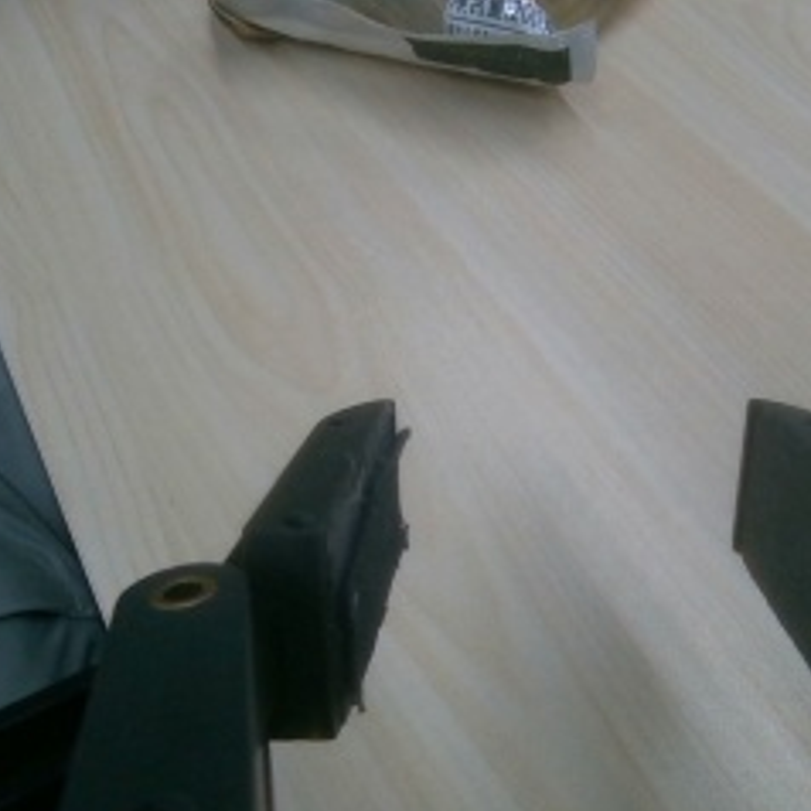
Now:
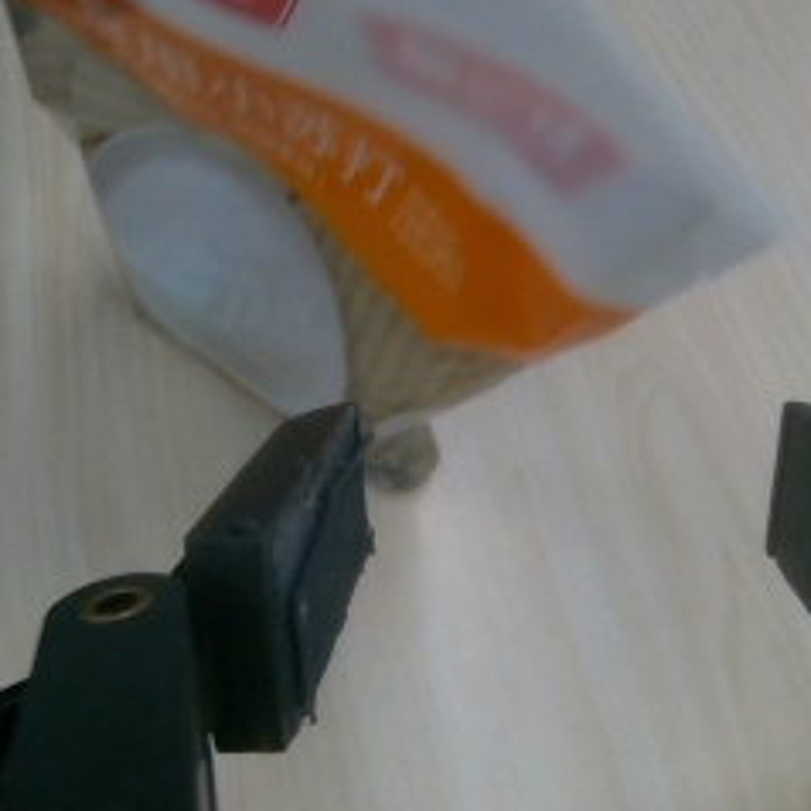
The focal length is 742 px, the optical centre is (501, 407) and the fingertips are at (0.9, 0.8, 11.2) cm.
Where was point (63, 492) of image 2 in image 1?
[179, 286]
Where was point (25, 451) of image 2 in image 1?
[127, 263]
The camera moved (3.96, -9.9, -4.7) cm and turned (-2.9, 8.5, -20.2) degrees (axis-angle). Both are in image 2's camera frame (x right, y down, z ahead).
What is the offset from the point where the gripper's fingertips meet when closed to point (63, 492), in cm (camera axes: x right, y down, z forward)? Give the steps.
Match in image 1: (179, 286)
Lens distortion: small
With the camera's turn undone = (179, 286) rotated by (2.9, -8.5, 20.2) degrees = (111, 103)
Shift in y = 103 - 492 = -389 px
Pixels from centre = 103 - 407 = -304 px
Depth = (focal length · move down - pixels from centre · move ahead) / shift = (742 · (-9.9) - (-304) · (-4.7)) / (-389) = (-7345.8 - 1428.8) / (-389) = -8774.6 / (-389) = 22.6 cm
Right of the camera ≈ -13.5 cm
Down from the camera ≈ 2.6 cm
From the fingertips = (right, down, depth) - fingertips = (-13.5, 2.6, 22.6) - (0.9, 0.8, 11.2) = (-14.4, 1.8, 11.4) cm
Between the fingers? no
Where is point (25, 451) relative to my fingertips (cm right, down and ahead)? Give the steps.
Match in image 1: (127, 263)
Lens distortion: small
With the camera's turn undone = (127, 263) rotated by (2.9, -8.5, 20.2) degrees = (62, 56)
Shift in y = 56 - 451 = -395 px
Pixels from centre = 56 - 407 = -351 px
Depth = (focal length · move down - pixels from centre · move ahead) / shift = (742 · (-9.9) - (-351) · (-4.7)) / (-395) = (-7345.8 - 1649.7) / (-395) = -8995.5 / (-395) = 22.8 cm
Right of the camera ≈ -14.8 cm
Down from the camera ≈ 1.4 cm
From the fingertips = (right, down, depth) - fingertips = (-14.8, 1.4, 22.8) - (0.9, 0.8, 11.2) = (-15.7, 0.6, 11.6) cm
Between the fingers? no
